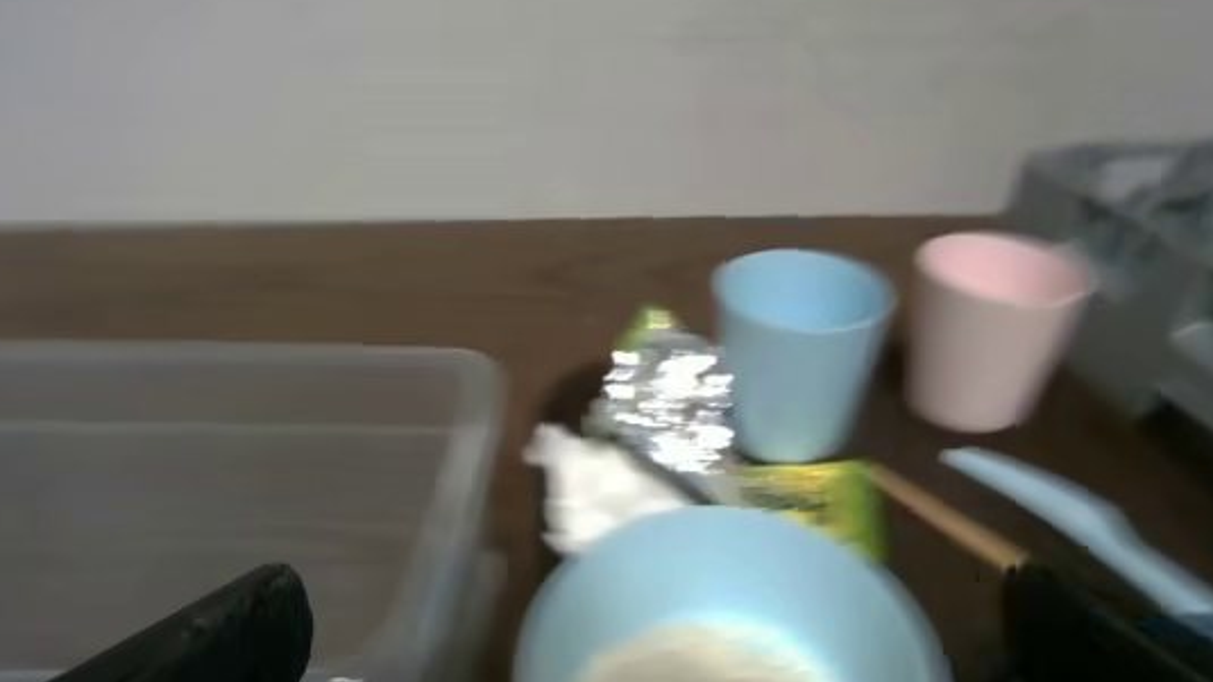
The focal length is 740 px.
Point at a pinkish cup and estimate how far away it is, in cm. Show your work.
Pixel: (966, 363)
Edges: (991, 429), (1009, 235)
Size in pixels = √((1009 − 991)² + (429 − 235)²) = 195 px
True size ≈ 10.0 cm
Distance from the camera = focal length × true size ÷ size in pixels = 740 × 10.0 ÷ 195 = 37.9 cm
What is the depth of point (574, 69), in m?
0.549
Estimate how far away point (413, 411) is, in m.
0.269
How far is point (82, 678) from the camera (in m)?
0.064
